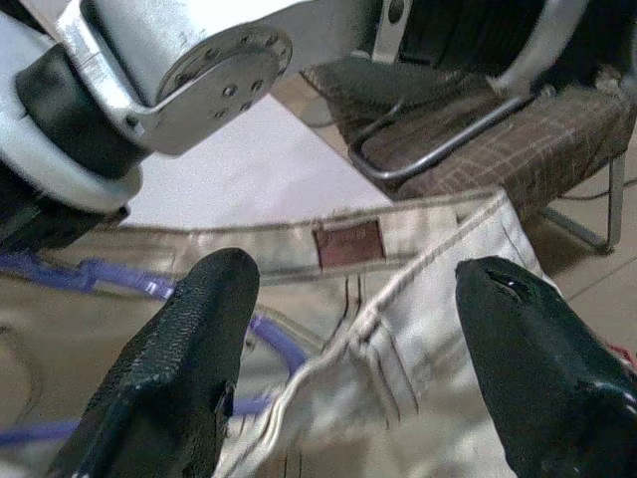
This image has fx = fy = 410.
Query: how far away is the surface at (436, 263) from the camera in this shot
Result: 12.4 centimetres
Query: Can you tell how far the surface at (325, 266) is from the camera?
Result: 23.4 centimetres
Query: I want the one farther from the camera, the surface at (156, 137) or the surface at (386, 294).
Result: the surface at (156, 137)
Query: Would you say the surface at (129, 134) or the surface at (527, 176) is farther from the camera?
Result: the surface at (527, 176)
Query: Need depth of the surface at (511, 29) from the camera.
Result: 13.9 centimetres
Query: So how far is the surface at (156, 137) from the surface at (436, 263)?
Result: 10.0 centimetres
